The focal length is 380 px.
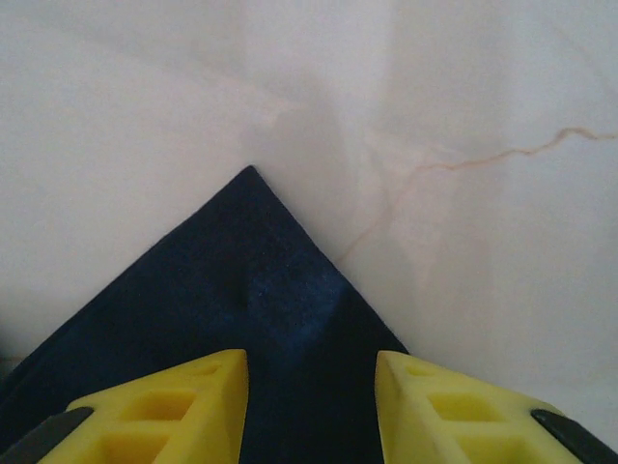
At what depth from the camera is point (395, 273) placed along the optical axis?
0.329 ft

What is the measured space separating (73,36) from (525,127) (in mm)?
111

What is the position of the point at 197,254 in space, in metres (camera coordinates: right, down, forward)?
(-0.026, 0.005, 0.092)

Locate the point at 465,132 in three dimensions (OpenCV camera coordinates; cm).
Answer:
(3.9, -2.5, 9.4)

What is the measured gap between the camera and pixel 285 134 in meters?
0.09

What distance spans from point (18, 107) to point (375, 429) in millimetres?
119

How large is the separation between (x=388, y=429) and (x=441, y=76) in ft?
0.27

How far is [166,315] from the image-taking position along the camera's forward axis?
0.09 meters

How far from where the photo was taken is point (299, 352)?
0.312 ft

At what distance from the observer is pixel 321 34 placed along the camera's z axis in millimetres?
89

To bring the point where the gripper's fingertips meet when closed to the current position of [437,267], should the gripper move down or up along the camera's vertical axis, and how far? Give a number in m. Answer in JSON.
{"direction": "up", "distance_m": 0.024}

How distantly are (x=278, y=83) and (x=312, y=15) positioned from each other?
1.7 centimetres

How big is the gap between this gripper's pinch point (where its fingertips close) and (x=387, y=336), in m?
0.02

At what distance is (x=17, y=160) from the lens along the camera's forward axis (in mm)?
92

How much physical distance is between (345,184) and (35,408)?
0.10 meters

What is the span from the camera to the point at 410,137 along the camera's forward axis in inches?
3.69

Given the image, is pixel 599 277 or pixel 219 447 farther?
pixel 599 277

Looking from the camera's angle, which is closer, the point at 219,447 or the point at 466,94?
the point at 219,447

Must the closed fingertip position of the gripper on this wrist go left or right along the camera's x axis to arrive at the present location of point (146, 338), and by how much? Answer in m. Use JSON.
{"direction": "left", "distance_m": 0.041}

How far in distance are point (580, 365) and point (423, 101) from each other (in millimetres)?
87

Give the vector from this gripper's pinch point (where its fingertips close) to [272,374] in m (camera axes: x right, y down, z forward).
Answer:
(-0.010, 0.002, 0.002)

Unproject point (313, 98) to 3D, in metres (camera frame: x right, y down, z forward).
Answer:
(0.001, -0.032, 0.091)

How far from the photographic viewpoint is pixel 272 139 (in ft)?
0.30

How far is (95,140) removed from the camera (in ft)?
0.30
